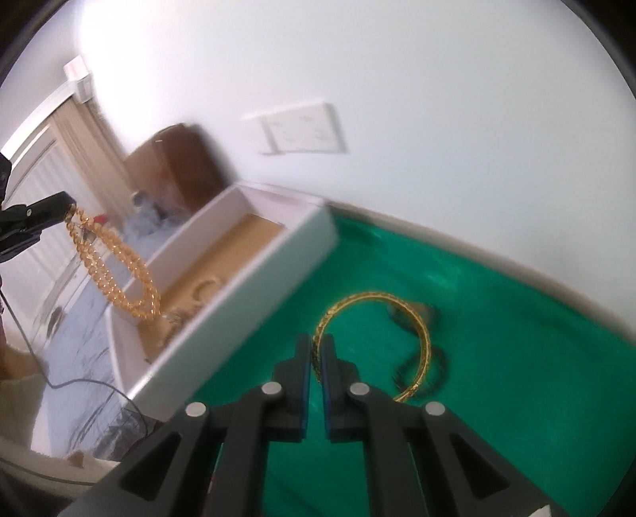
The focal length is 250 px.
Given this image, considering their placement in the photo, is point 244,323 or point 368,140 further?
point 244,323

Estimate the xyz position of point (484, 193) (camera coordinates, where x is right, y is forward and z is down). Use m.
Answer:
(0.223, 0.251, -0.106)

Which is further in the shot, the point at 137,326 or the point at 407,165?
the point at 137,326

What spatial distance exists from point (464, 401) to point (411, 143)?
0.342m

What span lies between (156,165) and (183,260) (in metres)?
0.492

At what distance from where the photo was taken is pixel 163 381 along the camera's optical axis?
0.966ft

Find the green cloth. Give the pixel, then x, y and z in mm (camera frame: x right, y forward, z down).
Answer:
[497,358], at (246, 246, 113)

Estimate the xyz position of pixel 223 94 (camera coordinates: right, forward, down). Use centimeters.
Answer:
(-20.8, 41.3, -40.8)

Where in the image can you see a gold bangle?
(413, 318)

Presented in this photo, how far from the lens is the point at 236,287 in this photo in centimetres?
34.5

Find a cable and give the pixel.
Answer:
(80, 380)

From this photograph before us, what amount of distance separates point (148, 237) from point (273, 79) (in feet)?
4.090

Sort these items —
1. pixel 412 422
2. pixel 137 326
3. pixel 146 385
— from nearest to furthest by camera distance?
pixel 412 422, pixel 146 385, pixel 137 326

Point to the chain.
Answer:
(115, 263)

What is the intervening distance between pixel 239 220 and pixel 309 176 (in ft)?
0.844

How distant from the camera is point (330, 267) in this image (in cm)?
43.8

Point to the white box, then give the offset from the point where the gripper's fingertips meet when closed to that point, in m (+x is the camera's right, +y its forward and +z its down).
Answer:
(254, 302), offset (-0.097, 0.254, 0.009)

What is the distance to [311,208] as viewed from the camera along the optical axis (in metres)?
0.398

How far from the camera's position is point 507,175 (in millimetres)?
209

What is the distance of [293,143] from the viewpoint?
16.31 inches

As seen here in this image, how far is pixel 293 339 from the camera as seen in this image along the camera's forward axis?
1.211 feet

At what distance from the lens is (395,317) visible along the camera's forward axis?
329 millimetres
